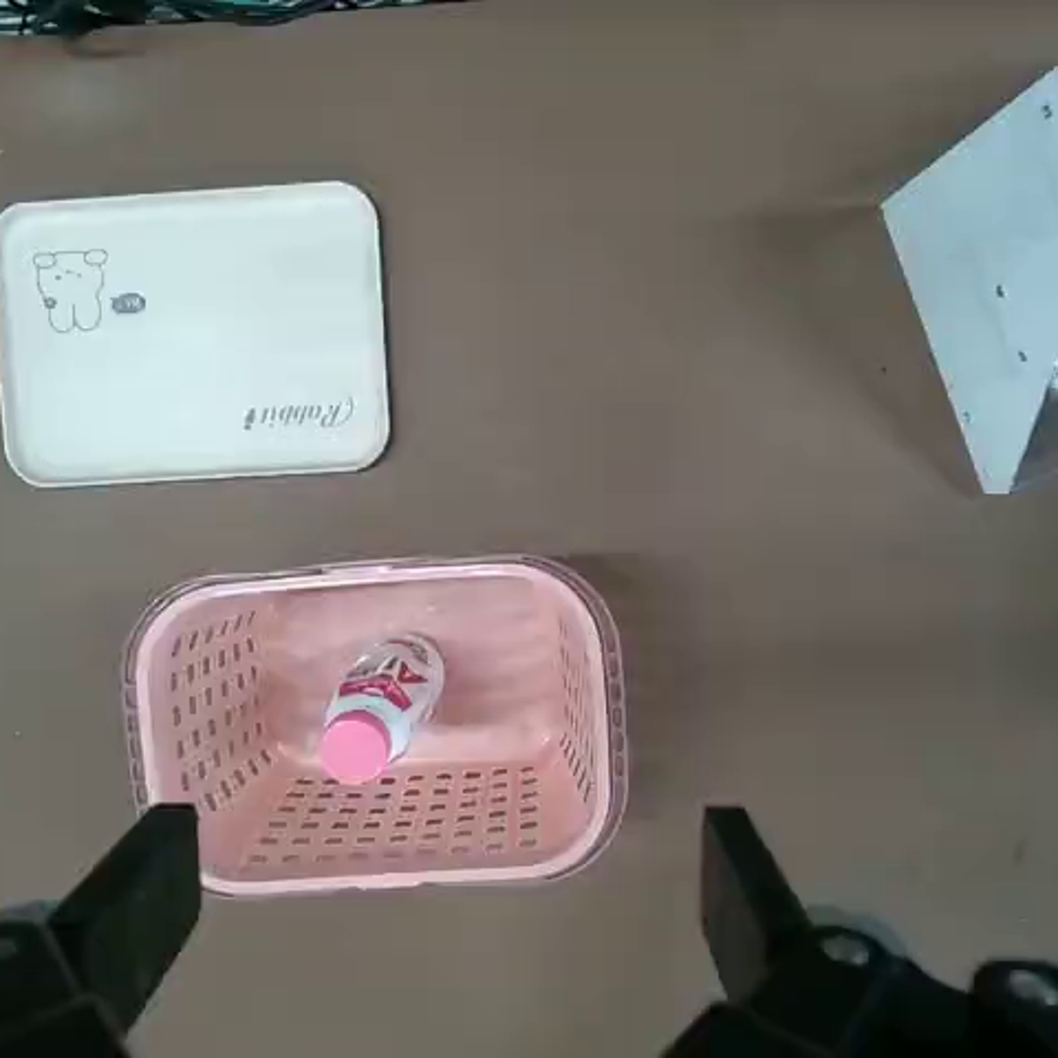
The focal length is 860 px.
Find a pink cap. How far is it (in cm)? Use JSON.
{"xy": [353, 750], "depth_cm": 47.4}
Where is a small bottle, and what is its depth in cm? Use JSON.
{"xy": [389, 695], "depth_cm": 51.4}
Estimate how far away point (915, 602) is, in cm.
66.6
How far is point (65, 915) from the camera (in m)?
0.108
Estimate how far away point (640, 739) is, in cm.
67.9
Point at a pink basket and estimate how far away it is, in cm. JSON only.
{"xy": [505, 792], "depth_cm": 62.4}
